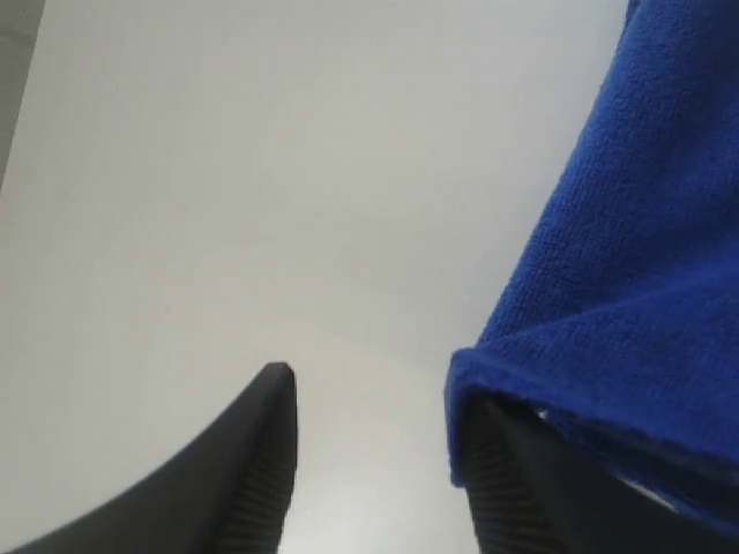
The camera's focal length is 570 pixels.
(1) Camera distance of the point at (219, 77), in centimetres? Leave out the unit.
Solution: 26.1
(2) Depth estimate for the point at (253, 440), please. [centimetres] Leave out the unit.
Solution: 8.6
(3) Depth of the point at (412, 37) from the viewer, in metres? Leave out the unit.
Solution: 0.205
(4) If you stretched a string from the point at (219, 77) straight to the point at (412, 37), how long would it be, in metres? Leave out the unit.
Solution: 0.100
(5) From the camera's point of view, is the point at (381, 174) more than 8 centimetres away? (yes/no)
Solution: Yes
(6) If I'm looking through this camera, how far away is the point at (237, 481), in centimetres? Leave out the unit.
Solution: 7.5
